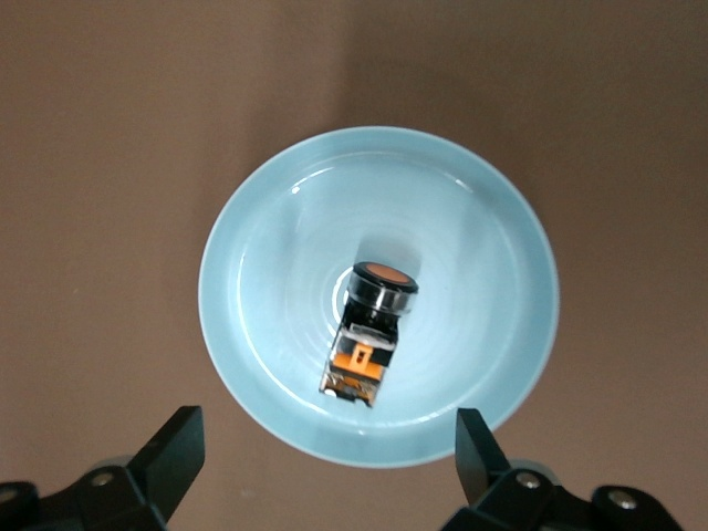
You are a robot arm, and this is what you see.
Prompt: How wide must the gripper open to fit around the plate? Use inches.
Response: roughly 7.3 in

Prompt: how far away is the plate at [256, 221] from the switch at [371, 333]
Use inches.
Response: roughly 3.3 in

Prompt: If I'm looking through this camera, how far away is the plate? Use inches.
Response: roughly 8.9 in

